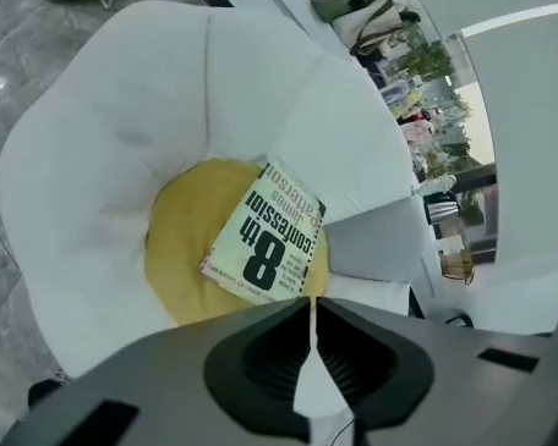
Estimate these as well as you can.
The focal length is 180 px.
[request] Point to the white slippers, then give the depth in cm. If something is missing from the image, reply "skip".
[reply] skip
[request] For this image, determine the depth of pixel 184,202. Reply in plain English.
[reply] Pixel 184,202 sits about 26.0 centimeters away.
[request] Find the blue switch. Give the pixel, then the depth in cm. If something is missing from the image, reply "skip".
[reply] skip
